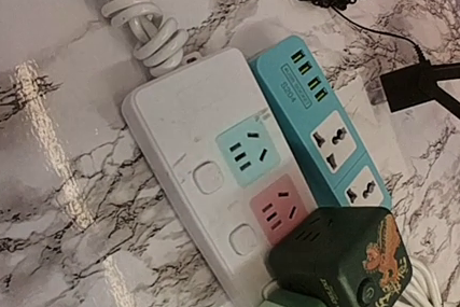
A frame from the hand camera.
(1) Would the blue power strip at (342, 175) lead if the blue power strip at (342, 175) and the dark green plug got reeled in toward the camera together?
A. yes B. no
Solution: B.
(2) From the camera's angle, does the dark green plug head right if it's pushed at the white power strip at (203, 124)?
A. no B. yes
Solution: A.
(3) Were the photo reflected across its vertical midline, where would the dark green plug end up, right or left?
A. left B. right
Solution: A.
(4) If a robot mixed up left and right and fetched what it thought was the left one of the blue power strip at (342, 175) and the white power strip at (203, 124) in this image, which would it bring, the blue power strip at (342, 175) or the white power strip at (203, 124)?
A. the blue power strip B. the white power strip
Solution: A.
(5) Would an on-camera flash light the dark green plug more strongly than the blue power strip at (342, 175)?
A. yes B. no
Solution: A.
